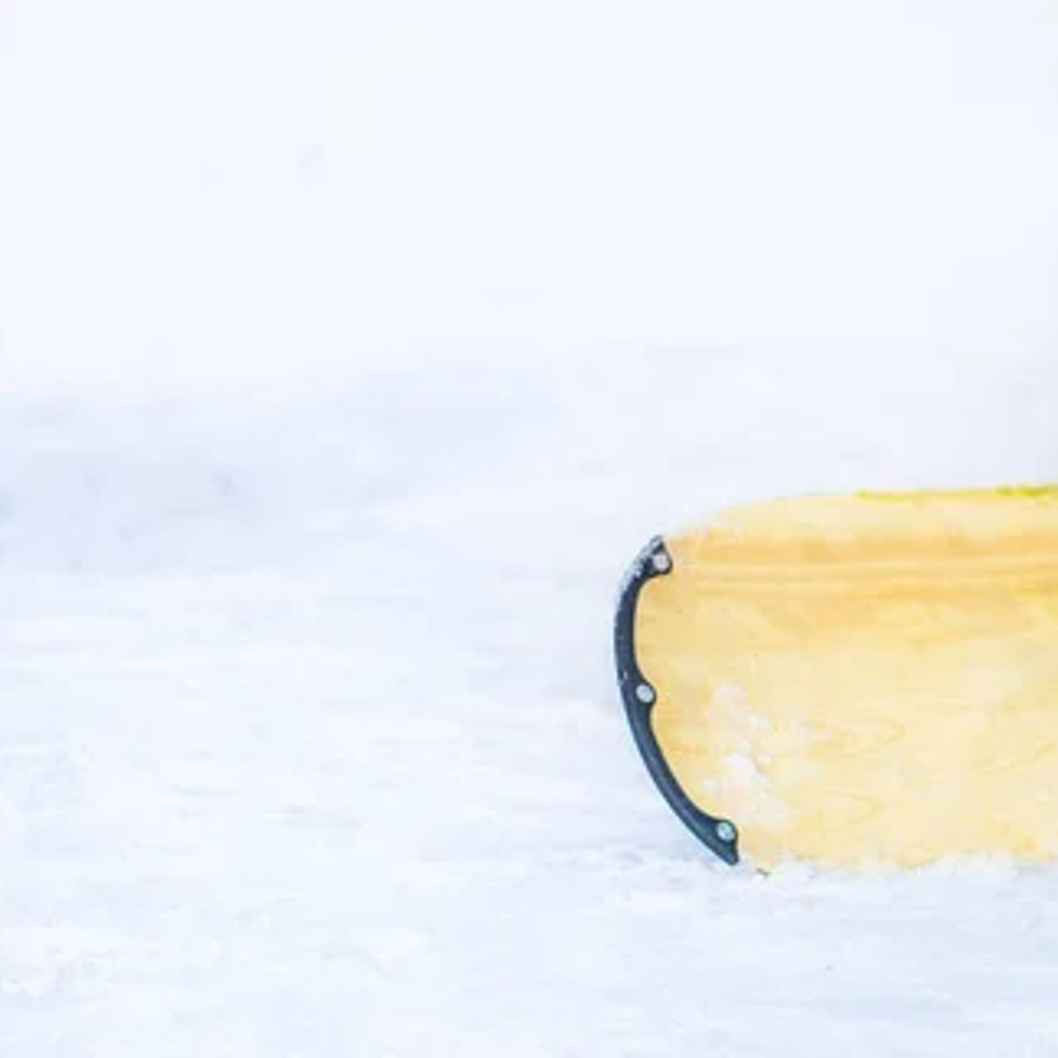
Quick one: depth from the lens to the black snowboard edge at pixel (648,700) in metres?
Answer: I'd estimate 2.60 metres.
